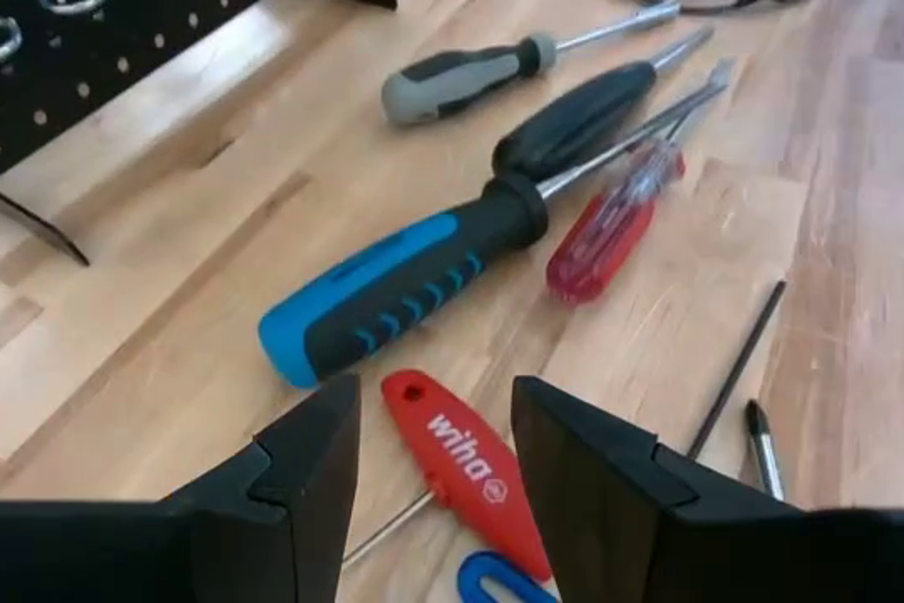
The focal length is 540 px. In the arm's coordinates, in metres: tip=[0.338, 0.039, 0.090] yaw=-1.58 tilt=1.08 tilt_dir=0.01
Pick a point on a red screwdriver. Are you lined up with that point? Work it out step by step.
Red screwdriver: at (469, 469)
Where the gripper would land if lowered straight down: (427, 548)
Offset right in the image ≈ 0.014 m
Offset up in the image ≈ 0.018 m
Image right, in the arm's axes = (cos(yaw), sin(yaw)) = (cos(-1.58), sin(-1.58)) = (-0.009, -1.000)
Image up, in the arm's axes = (-sin(yaw), cos(yaw)) = (1.000, -0.009)
Move = offset right * image right + offset up * image up = 0.014 * (-0.009, -1.000) + 0.018 * (1.000, -0.009) = (0.018, -0.014) m
Goal = tip + move = (0.338, 0.039) + (0.018, -0.014) = (0.356, 0.025) m
Length of the move = sqrt(0.018^2 + (-0.014)^2) = 0.023 m
Lined up (within 0.02 m)? 0.023 >= 0.02, so no
